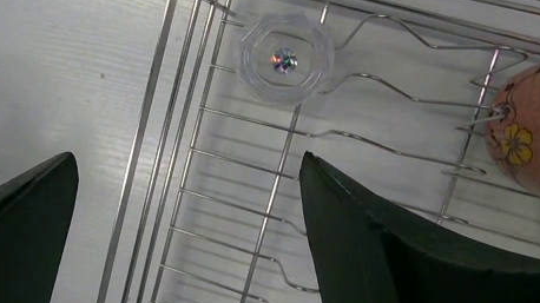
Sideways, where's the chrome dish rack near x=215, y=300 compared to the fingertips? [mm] 15 to the right
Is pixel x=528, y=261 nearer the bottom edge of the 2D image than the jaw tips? yes
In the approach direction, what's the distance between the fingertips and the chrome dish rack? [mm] 34
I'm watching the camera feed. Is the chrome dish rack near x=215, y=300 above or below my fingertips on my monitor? below
